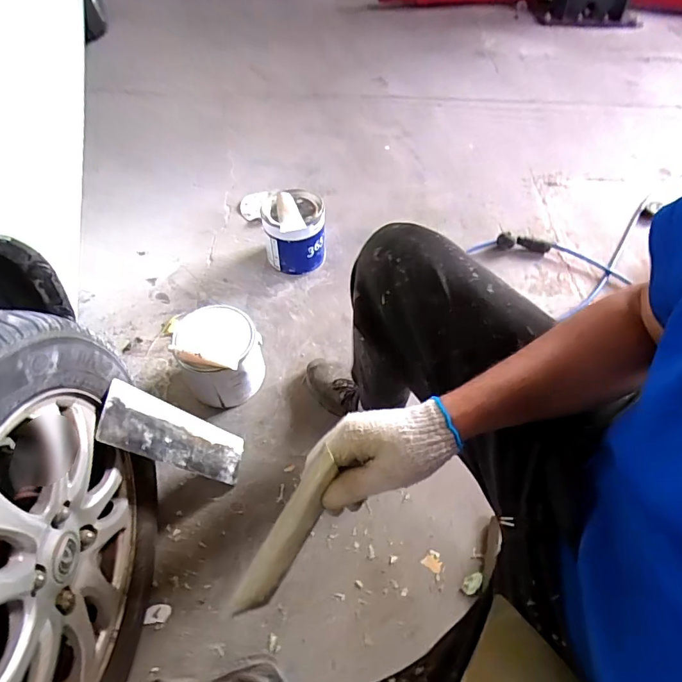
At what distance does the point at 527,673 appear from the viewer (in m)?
0.334

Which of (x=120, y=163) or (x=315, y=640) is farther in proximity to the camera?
(x=120, y=163)

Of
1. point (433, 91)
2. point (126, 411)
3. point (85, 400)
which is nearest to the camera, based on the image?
point (85, 400)

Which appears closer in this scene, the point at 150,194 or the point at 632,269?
the point at 632,269

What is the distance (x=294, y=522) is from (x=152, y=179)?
4.499 feet

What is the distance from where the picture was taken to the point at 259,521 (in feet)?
2.593

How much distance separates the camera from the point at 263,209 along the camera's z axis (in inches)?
43.22

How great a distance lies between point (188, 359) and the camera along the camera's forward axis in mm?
805

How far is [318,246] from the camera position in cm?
111.8

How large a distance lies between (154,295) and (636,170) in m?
1.591

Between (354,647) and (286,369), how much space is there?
1.701 ft

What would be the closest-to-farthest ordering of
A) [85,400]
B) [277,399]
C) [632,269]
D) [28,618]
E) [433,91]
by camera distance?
[28,618] < [85,400] < [277,399] < [632,269] < [433,91]

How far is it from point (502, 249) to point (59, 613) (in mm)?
1179

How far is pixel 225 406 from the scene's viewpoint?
36.21 inches

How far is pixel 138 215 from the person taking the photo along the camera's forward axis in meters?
1.381

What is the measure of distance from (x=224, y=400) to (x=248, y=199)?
2.281ft

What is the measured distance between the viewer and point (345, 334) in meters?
1.044

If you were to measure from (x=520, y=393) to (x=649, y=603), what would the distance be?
178mm

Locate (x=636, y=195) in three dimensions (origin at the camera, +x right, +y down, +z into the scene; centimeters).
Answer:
(93.5, -46.2, 141.7)

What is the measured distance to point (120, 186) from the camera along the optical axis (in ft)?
4.765

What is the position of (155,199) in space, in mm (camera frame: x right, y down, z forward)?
(-580, -444, 1398)

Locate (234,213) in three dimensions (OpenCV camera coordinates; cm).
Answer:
(-31.3, -37.4, 131.3)

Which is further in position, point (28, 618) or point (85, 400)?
point (85, 400)
